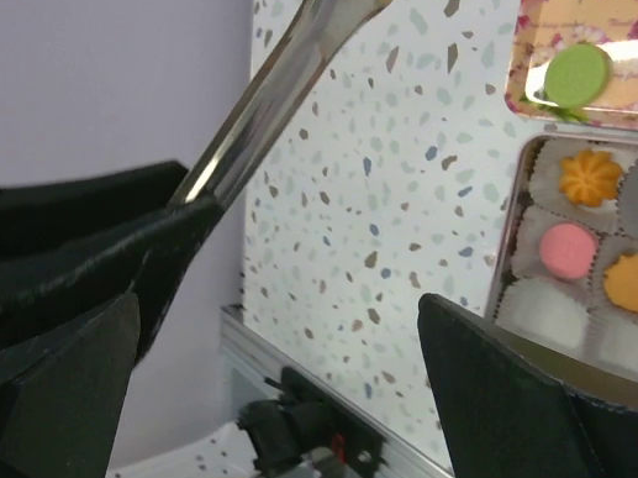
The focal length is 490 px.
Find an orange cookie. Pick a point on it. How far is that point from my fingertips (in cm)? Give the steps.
Where the fingertips would meet: pixel (277, 305), depth ≈ 14.9 cm
Orange cookie: pixel (636, 282), depth ≈ 33.3 cm
Forward = object depth − fingertip depth = 33.3 − 14.9 = 18.4 cm
Right of the fingertips ≈ 24.7 cm
Down from the fingertips ≈ 0.6 cm
Straight-line distance = √(forward² + right² + down²) = √(18.4² + 24.7² + 0.6²) = 30.8 cm
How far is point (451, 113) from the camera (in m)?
0.462
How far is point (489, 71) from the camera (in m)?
0.425
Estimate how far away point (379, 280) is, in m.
0.564
